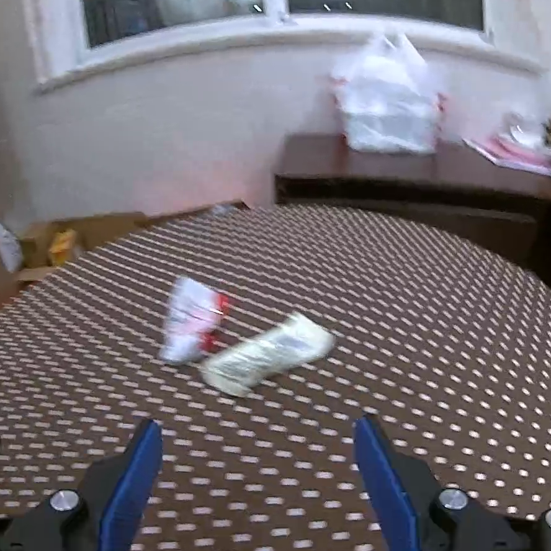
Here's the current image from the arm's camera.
In a selfie-style mirrored version of this photo, is the red-and-white wrapper @ [191, 316] on the right side?
yes
Which way should the red-and-white wrapper @ [191, 316] be pushed to move it toward the nearest side edge of the photo, left or right?
left
